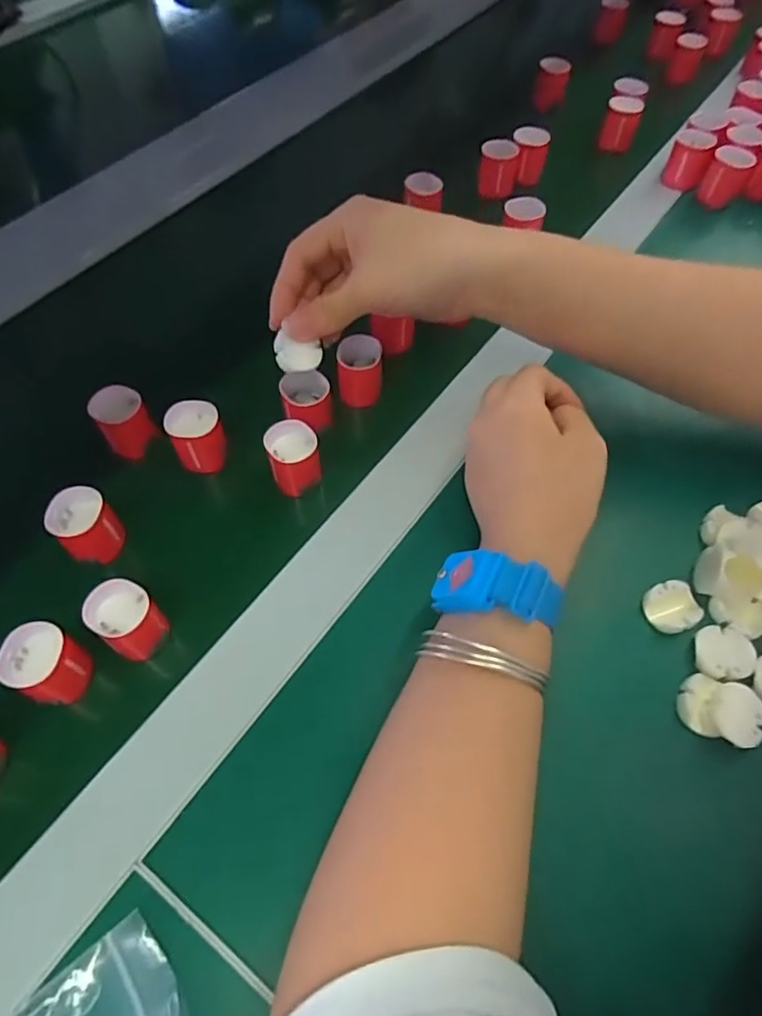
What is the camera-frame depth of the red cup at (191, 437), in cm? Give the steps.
Opposite edges: (195, 400), (195, 473)
Real size across the line of sight ≈ 4.4 cm
Size in pixels = 473 - 400 = 73 px
Focal length ≈ 590 px
Depth = focal length · real size / size in pixels = 590 · 4.4 / 73 = 35.6 cm
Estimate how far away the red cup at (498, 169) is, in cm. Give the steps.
Opposite edges: (502, 138), (494, 200)
Real size across the line of sight ≈ 5.3 cm
Size in pixels = √((502 - 494)² + (200 - 138)²) = 63 px
Depth = focal length · real size / size in pixels = 590 · 5.3 / 63 = 49.6 cm
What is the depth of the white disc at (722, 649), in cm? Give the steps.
Opposite edges: (694, 653), (756, 653)
Real size across the line of sight ≈ 3.0 cm
Size in pixels = 756 - 694 = 62 px
Depth = focal length · real size / size in pixels = 590 · 3.0 / 62 = 28.5 cm
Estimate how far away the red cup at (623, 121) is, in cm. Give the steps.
Opposite edges: (628, 96), (611, 153)
Real size across the line of sight ≈ 5.5 cm
Size in pixels = √((628 - 611)² + (153 - 96)²) = 59 px
Depth = focal length · real size / size in pixels = 590 · 5.5 / 59 = 55.0 cm
